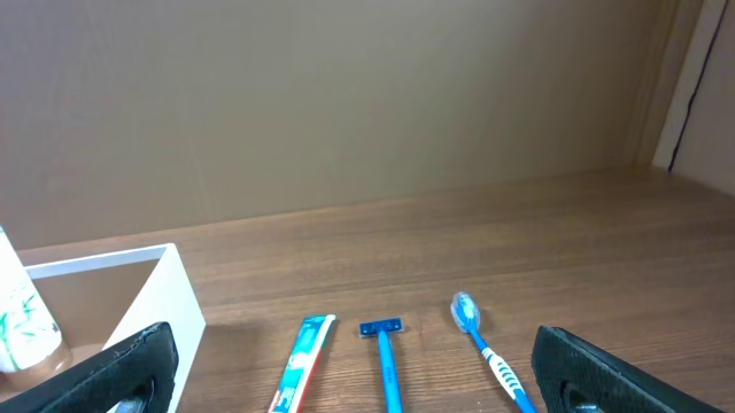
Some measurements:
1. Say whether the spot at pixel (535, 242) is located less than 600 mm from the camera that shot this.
Yes
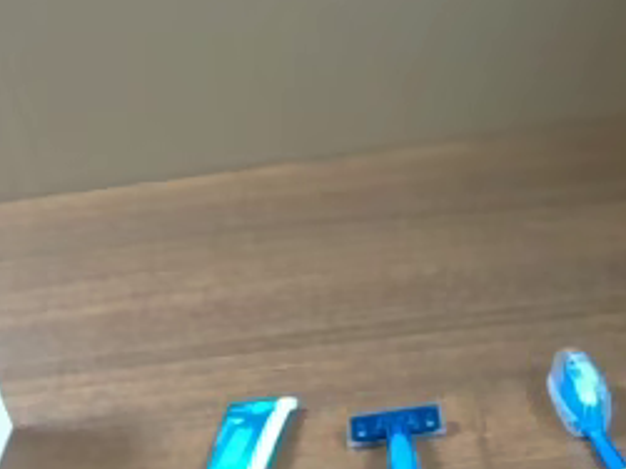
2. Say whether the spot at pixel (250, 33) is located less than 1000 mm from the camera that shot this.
Yes
